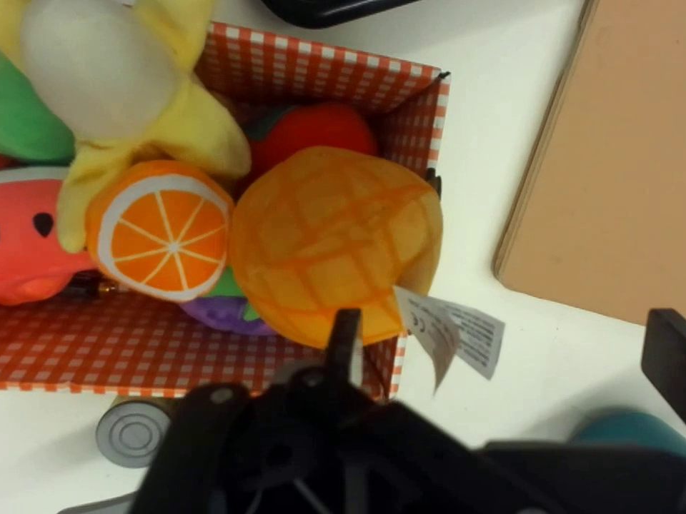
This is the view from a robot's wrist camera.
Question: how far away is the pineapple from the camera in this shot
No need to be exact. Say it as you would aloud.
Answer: Eighteen centimetres.

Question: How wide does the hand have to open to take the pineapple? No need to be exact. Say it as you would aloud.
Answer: Eight centimetres.

